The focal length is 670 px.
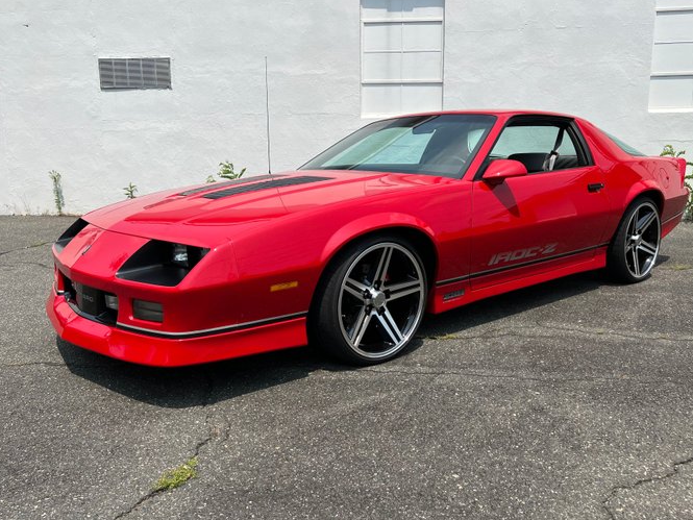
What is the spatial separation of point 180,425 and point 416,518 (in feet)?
3.62

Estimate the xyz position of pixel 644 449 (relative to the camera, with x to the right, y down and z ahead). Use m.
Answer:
(1.08, 0.69, 2.37)

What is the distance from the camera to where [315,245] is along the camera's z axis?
2.96 m

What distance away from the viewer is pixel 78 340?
3.02m

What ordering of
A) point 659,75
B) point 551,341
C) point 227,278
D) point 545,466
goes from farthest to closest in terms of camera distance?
point 659,75 → point 551,341 → point 227,278 → point 545,466

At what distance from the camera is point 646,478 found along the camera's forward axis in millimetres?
2183

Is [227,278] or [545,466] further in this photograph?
[227,278]

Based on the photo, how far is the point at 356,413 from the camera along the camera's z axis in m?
2.73

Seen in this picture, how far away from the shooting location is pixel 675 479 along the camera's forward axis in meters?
2.17

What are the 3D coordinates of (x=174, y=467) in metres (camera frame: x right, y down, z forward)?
(-0.60, 0.73, 2.36)

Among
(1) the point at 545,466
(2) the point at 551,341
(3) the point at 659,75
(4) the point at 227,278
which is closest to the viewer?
(1) the point at 545,466

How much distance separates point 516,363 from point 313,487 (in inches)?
56.5

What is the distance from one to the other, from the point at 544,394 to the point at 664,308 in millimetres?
1740

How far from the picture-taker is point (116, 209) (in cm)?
352

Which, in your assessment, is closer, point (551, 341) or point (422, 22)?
point (551, 341)

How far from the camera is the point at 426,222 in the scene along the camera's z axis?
11.0 feet

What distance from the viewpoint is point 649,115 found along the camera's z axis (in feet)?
26.7

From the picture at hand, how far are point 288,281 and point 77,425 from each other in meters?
1.02

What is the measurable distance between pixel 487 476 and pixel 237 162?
23.6 feet

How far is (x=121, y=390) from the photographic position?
301 cm

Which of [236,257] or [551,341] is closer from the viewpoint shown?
[236,257]

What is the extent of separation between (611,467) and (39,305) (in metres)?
3.83

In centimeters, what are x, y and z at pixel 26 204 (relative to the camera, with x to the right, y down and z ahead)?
(-437, -75, 929)
